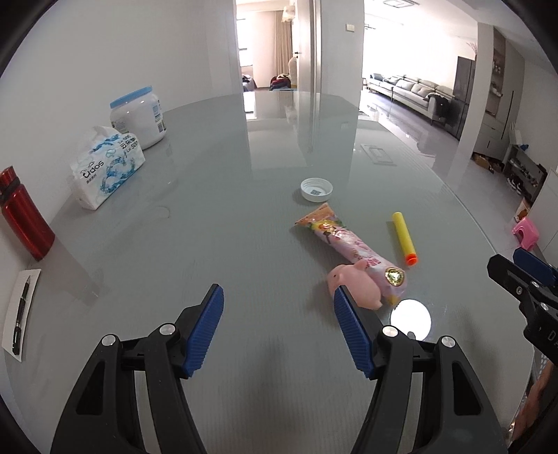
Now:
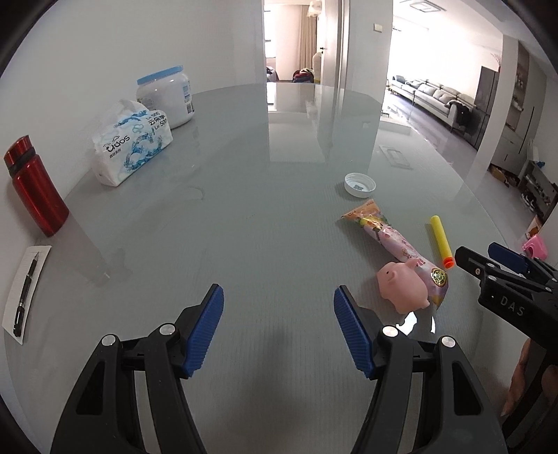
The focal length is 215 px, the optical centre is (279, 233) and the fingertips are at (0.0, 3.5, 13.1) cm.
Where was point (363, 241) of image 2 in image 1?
[315, 246]
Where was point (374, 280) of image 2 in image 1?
[325, 283]
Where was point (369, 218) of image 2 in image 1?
[321, 222]
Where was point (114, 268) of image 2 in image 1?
[99, 286]
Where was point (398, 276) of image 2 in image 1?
[344, 278]
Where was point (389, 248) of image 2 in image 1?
[340, 250]
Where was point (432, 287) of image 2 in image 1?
[387, 287]
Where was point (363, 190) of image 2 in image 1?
[321, 194]
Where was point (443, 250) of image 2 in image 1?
[405, 247]
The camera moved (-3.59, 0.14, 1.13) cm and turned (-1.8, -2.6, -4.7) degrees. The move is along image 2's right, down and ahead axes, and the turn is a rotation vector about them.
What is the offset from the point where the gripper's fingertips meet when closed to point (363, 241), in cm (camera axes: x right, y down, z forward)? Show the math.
In image 1: (315, 246)
Lens distortion: too large to triangulate
Estimated depth ≈ 20.0 cm
Right of the camera ≈ 8.3 cm
Down from the camera ≈ 0.8 cm
Offset = (right, down, depth) - fingertips = (8.3, 0.8, 20.0) - (0.0, 3.5, 13.1) = (8.3, -2.7, 6.9) cm
If I closed now, would that point be between the fingertips? no
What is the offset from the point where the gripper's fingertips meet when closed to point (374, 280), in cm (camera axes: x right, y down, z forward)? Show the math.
In image 1: (325, 283)
Lens distortion: too large to triangulate
Estimated depth ≈ 17.2 cm
Right of the camera ≈ 8.3 cm
Down from the camera ≈ 4.1 cm
Offset = (right, down, depth) - fingertips = (8.3, 4.1, 17.2) - (0.0, 3.5, 13.1) = (8.3, 0.6, 4.1) cm
If I closed now, would that point be between the fingertips? no
